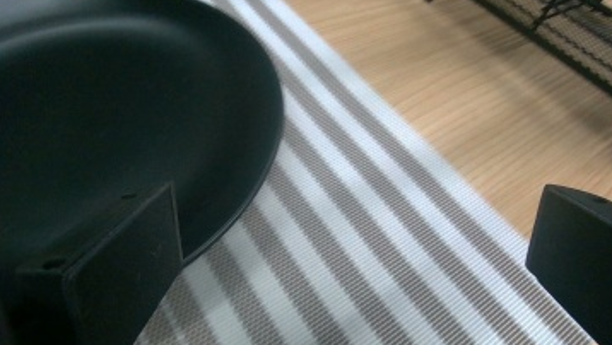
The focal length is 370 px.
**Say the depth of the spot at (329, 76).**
Around 24 cm

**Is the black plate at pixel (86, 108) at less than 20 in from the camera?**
Yes

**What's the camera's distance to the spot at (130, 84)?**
Around 22 cm

